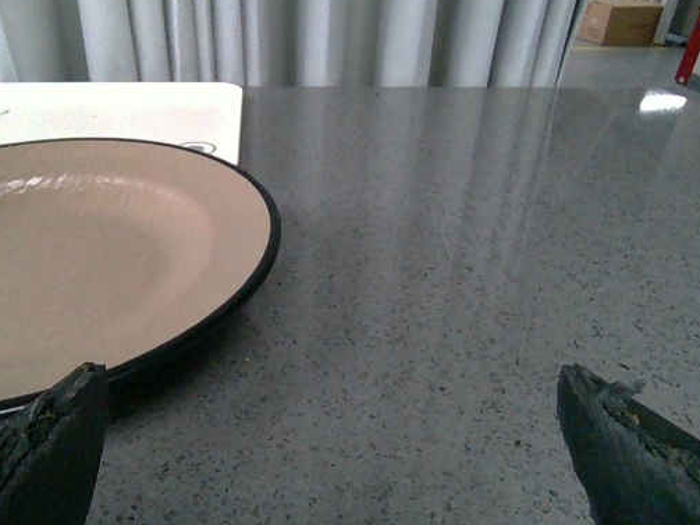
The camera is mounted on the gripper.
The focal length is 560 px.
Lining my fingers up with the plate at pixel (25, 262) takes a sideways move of fourteen centimetres to the left.
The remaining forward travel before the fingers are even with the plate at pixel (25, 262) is seventeen centimetres.
